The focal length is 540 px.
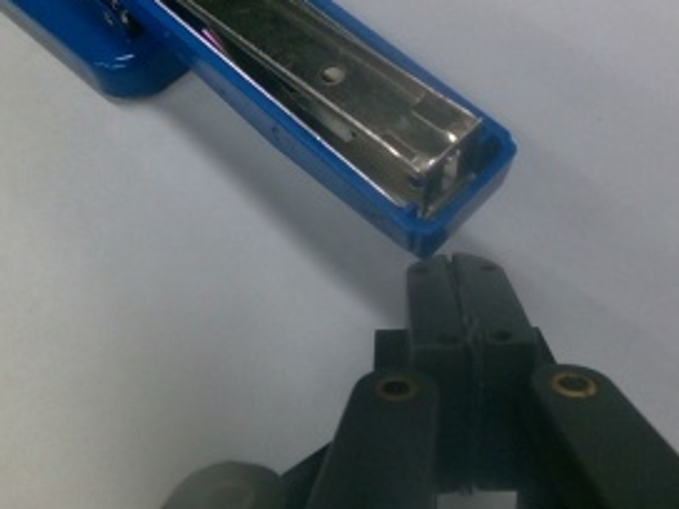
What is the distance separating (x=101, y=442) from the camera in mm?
107

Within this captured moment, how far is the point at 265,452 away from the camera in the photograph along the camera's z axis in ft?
0.339

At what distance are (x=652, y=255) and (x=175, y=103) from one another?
0.374 feet

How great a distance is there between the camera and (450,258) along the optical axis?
104 millimetres

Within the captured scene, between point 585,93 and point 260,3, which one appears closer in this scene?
point 260,3

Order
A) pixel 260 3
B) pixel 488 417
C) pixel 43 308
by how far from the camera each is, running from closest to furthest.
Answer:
pixel 488 417 → pixel 260 3 → pixel 43 308

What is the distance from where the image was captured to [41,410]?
0.111 meters

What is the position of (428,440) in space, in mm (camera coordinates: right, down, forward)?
(10, 21, 59)

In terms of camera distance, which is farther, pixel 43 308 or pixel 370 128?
pixel 43 308

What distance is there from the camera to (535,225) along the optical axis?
4.50 inches

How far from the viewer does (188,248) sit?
12.0 cm

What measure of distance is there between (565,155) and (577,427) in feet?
0.257

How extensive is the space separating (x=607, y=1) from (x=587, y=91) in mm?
29

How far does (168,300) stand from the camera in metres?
0.116

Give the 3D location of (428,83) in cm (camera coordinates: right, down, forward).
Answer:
(1.4, -2.8, 8.7)

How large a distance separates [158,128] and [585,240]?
100 millimetres

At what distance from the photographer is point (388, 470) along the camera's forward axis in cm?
5.5

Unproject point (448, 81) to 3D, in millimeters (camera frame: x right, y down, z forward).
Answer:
(26, -42, 130)

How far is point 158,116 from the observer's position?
133 millimetres

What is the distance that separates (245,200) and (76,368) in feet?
0.157

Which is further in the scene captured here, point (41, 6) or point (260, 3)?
point (41, 6)

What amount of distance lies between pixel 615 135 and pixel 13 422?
0.140m

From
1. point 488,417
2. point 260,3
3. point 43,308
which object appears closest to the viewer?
point 488,417
